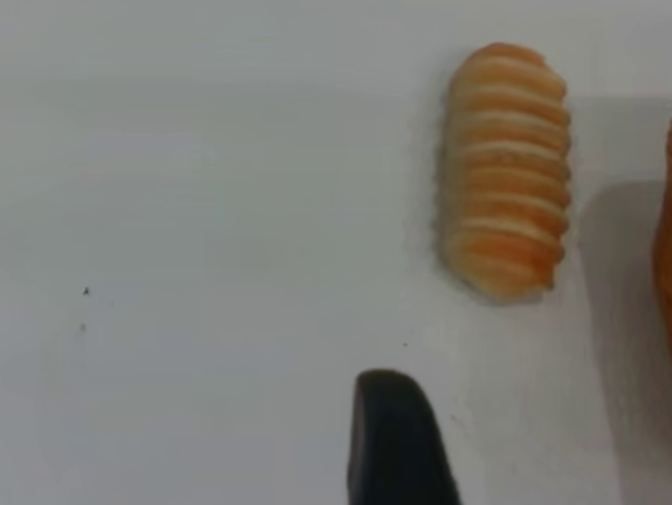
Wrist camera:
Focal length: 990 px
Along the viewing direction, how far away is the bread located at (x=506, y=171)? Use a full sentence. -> The camera sees the bread located at (x=506, y=171) at a depth of 50.6 cm.
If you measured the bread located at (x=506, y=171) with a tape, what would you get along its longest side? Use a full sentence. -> The maximum extent of the bread located at (x=506, y=171) is roughly 14.4 cm.
